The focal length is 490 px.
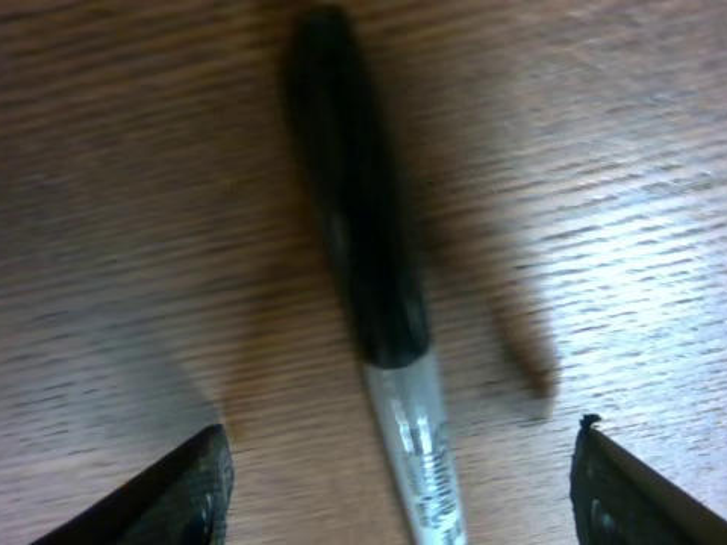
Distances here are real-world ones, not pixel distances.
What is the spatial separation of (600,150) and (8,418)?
11.9 cm

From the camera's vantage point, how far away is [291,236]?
0.082 m

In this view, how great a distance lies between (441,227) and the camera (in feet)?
0.267

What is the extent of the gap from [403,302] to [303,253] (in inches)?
0.74

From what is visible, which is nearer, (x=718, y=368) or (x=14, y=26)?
(x=14, y=26)

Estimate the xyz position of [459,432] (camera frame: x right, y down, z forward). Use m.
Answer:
(0.021, 0.034, 0.103)

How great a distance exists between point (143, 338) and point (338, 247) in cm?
4.0

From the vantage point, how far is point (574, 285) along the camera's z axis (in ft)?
0.284

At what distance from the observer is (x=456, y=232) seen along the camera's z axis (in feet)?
0.269

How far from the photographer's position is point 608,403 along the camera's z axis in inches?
3.92

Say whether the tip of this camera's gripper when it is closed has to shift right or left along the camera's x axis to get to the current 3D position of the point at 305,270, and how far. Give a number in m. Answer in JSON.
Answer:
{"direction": "left", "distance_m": 0.017}

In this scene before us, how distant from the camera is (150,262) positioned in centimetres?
8.5

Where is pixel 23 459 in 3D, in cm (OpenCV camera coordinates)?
(-6.9, 3.8, 10.5)

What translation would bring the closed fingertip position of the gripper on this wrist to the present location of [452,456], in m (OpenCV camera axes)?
(0.012, 0.005, 0.011)

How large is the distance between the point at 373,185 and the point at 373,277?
0.052 feet

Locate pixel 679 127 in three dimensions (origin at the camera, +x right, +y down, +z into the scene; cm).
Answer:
(5.0, -2.3, 7.3)

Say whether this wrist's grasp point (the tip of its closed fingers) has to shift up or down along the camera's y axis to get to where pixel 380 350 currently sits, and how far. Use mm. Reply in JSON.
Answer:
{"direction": "up", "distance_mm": 20}

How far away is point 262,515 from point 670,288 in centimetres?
10.0

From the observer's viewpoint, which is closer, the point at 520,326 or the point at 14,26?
the point at 14,26

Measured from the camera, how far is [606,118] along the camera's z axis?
0.073 metres

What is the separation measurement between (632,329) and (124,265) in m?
0.093

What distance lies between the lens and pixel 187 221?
81mm

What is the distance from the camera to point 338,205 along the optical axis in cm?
7.7

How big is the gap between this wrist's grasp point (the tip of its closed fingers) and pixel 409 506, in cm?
2.5

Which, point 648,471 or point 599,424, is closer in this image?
point 648,471
